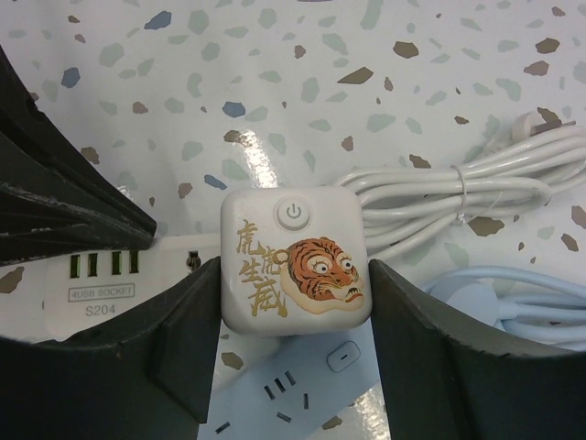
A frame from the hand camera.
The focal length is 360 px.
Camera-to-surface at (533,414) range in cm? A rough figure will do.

5cm

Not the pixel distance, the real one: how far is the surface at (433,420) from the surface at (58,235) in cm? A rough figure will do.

17cm

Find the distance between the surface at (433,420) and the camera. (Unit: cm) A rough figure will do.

8cm

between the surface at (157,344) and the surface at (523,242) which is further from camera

The surface at (523,242)

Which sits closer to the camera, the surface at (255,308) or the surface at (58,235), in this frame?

The surface at (255,308)

